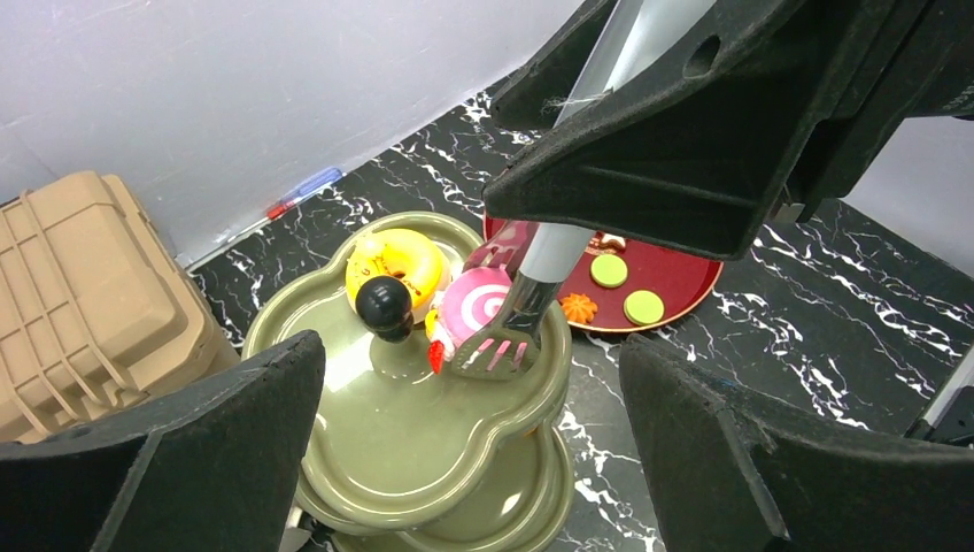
Input: Say left or right: where is the yellow pastry relative to the gripper in the picture?
Output: Left.
Input: Is the straight-line distance between the gripper's fingertips and the black knob at most 7 centimeters? Return a boolean.
Output: False
